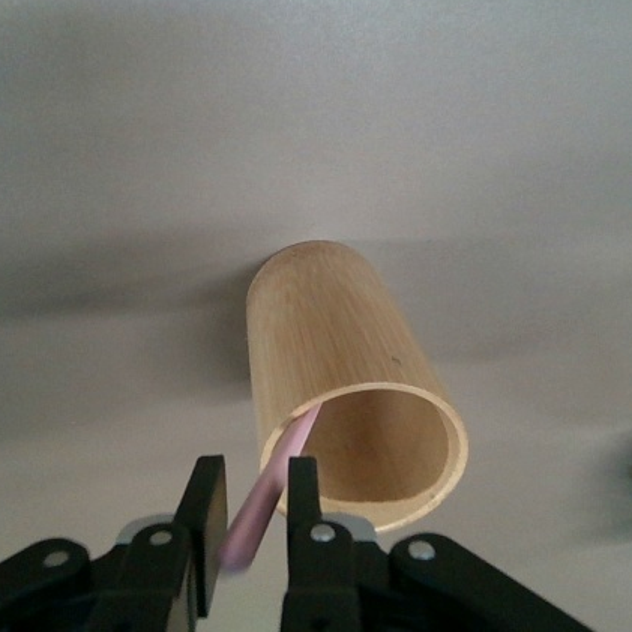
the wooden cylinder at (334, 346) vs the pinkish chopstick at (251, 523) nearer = pinkish chopstick
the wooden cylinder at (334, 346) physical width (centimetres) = 7.3
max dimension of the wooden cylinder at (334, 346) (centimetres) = 14.1
